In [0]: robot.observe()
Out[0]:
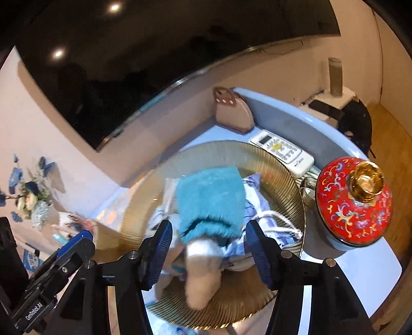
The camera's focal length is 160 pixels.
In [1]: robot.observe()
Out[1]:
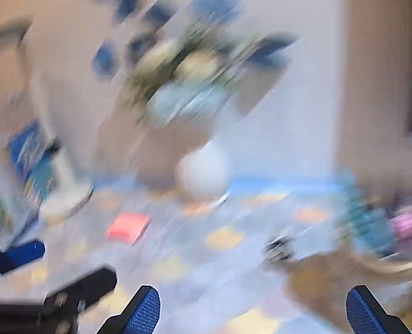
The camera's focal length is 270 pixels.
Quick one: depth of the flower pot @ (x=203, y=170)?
about 42.3 cm
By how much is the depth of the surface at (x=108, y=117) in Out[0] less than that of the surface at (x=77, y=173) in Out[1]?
43.1 cm
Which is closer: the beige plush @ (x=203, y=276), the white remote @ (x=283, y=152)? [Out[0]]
the beige plush
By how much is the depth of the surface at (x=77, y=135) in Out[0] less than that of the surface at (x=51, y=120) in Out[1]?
30.5 cm
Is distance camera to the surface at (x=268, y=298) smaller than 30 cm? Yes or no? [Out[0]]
yes
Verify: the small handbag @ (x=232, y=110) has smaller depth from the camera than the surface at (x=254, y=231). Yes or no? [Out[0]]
no
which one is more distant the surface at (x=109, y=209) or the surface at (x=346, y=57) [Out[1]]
the surface at (x=109, y=209)
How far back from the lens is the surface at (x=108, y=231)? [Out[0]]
about 21.5 cm
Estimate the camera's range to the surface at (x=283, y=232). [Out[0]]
about 15.4 cm
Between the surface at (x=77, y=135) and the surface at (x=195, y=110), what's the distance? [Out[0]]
about 33.8 cm
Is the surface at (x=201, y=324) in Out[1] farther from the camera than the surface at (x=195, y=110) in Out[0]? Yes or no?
no
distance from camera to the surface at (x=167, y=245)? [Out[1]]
about 38.7 cm
